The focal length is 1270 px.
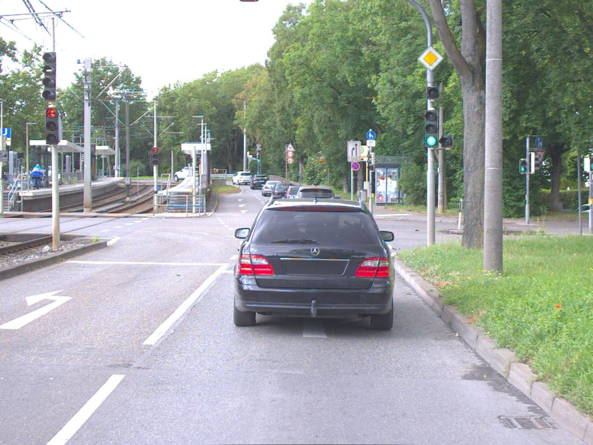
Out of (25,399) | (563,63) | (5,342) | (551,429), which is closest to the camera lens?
(551,429)

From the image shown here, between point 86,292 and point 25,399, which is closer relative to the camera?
point 25,399

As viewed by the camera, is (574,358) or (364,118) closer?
(574,358)

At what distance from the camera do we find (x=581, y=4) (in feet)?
112

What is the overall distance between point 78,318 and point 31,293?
3.59m

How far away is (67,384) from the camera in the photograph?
33.6ft

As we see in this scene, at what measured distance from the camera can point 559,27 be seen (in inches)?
1124

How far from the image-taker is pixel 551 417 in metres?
9.20

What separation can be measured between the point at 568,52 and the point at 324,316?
17.1 m

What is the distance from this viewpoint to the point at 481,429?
343 inches

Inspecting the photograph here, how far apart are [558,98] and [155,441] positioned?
23.1 m

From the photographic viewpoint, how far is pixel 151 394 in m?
9.75

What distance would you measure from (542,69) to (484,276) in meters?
11.7

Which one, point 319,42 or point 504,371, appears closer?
point 504,371

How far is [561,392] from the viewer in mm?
9060

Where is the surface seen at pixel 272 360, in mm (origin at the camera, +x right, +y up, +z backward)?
(-222, -1276, -11840)

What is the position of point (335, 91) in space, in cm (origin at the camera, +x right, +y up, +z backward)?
(235, 785, -7636)

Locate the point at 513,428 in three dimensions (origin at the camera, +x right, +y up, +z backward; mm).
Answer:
(1504, -1420, -8812)

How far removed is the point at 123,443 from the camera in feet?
26.1

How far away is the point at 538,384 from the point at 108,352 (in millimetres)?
4239

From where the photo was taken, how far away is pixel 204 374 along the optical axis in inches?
425

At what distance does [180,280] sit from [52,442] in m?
12.7

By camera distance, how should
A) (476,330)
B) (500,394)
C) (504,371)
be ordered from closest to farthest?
(500,394), (504,371), (476,330)
